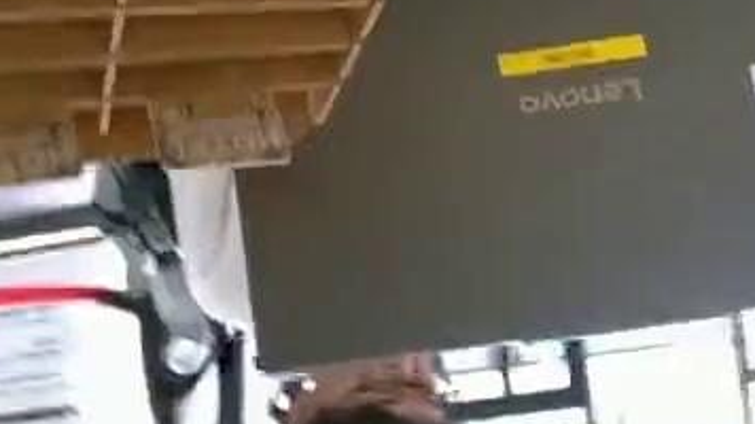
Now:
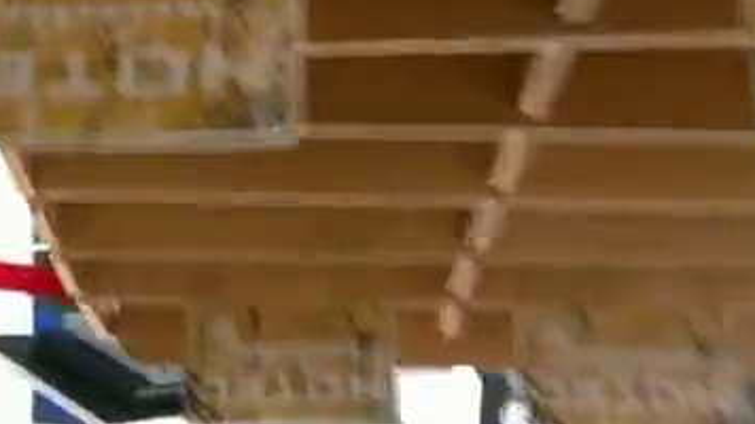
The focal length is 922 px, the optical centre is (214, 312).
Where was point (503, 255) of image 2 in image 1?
[130, 54]
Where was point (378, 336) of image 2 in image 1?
[62, 124]
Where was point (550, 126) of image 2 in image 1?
out of view
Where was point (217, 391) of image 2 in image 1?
out of view
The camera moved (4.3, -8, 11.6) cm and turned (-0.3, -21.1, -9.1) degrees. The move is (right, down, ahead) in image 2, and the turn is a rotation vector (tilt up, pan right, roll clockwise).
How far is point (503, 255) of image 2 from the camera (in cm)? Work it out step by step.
Match in image 1: (130, 54)
Lens distortion: small
With the camera's turn undone = (130, 54) rotated by (0.3, 21.1, 9.1) degrees = (521, 55)
Parallax in y = 55 − 255 = -200 px
Pixels from centre = 55 − 312 = -257 px
Depth = (focal length × move down − pixels from centre × move ahead) ÷ parallax = (922 × (-8) − (-257) × 11.6) ÷ (-200) = (-7376 − (-2981.2)) ÷ (-200) = -4394.8 ÷ (-200) = 22.0 cm
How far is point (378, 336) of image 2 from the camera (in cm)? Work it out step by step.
Match in image 1: (62, 124)
Lens distortion: small
With the camera's turn undone = (62, 124) rotated by (0.3, 21.1, 9.1) degrees = (437, 122)
Parallax in y = 122 − 336 = -214 px
Pixels from centre = 122 − 312 = -190 px
Depth = (focal length × move down − pixels from centre × move ahead) ÷ parallax = (922 × (-8) − (-190) × 11.6) ÷ (-214) = (-7376 − (-2204)) ÷ (-214) = -5172 ÷ (-214) = 24.2 cm
